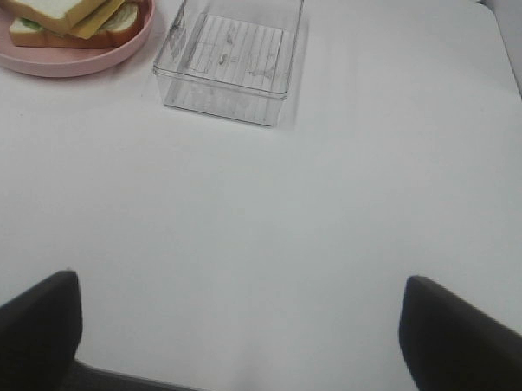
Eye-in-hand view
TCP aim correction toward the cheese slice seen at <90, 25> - 15.6 cm left and 7.2 cm up.
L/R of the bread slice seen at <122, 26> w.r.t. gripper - Left.
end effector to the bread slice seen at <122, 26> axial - 41.1 cm.
